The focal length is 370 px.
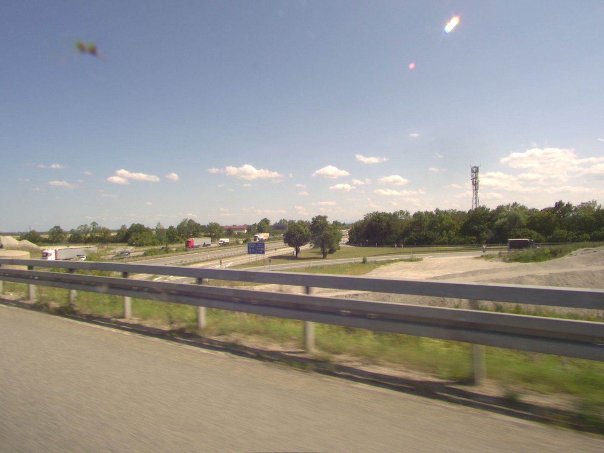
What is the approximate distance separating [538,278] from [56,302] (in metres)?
33.6

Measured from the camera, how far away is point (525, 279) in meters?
31.1

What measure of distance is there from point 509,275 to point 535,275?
163 inches

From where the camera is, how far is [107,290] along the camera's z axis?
6640 mm

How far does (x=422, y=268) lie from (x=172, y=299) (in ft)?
263

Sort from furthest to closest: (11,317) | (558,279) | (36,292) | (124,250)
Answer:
(558,279) > (124,250) > (36,292) > (11,317)

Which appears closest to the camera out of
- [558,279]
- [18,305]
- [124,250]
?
[18,305]

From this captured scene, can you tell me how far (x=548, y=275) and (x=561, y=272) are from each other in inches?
39.9

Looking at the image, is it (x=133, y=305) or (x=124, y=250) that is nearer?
(x=133, y=305)

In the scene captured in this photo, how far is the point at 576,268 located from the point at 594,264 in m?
4.06

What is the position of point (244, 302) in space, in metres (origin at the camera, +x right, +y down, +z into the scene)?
(-5.50, 6.86, 34.66)

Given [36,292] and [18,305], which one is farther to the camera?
[36,292]

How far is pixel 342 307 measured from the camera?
35467 mm

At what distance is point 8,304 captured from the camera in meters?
8.09

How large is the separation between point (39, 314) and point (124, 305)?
169cm

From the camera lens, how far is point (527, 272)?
1406 inches

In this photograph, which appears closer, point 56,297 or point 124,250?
point 56,297

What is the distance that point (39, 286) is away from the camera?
9315mm

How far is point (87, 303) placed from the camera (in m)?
7.81

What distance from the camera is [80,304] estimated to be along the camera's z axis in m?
7.95

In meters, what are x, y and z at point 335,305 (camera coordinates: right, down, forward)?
(3.23, 7.41, 36.12)

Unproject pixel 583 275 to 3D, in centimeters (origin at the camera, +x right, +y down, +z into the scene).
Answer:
(2212, 372, 3000)

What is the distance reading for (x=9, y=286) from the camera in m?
11.5
